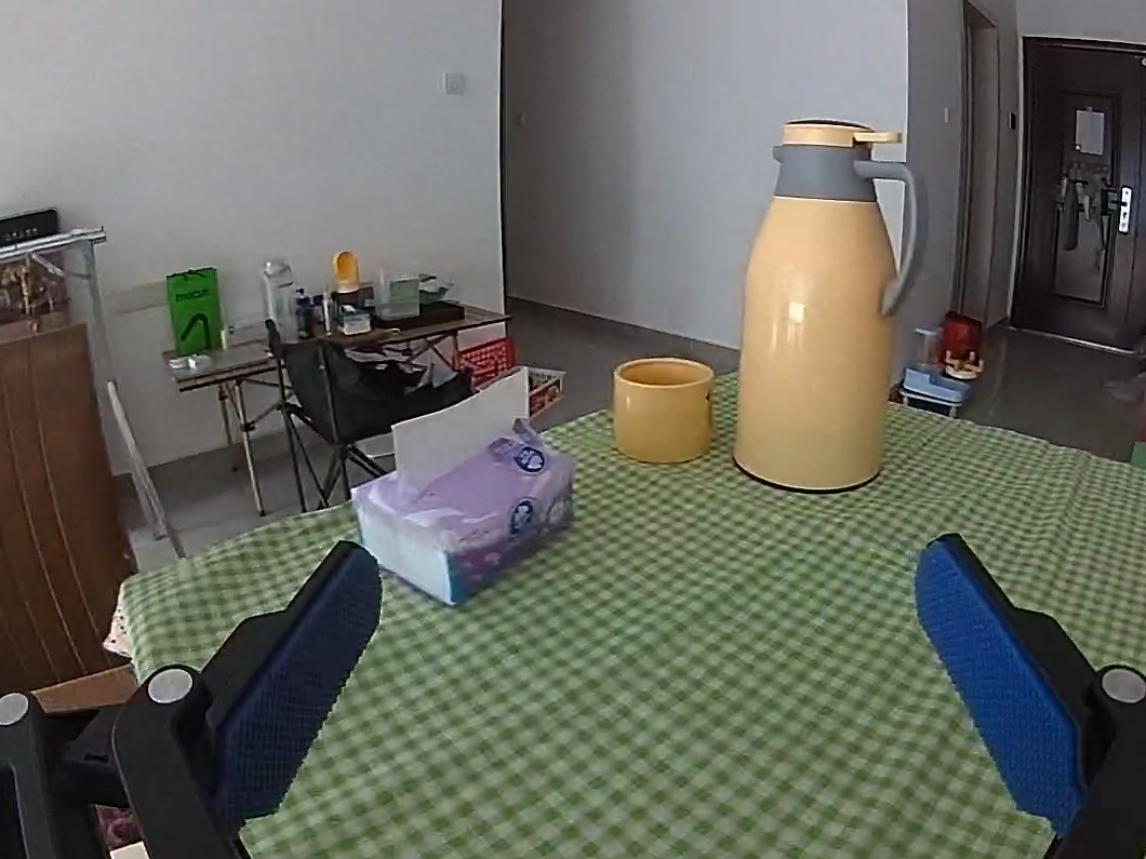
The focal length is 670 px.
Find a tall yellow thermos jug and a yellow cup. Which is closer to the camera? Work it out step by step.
Tall yellow thermos jug: at (825, 314), depth ≈ 51.1 cm
Yellow cup: at (663, 408), depth ≈ 59.5 cm
Compare the depths: 51.1 < 59.5
Answer: tall yellow thermos jug
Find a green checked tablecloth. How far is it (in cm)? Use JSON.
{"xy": [706, 768], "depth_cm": 27.3}
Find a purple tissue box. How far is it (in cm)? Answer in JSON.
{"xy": [465, 514], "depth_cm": 39.9}
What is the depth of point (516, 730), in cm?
29.4
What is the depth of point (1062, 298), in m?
4.053
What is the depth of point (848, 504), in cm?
52.8
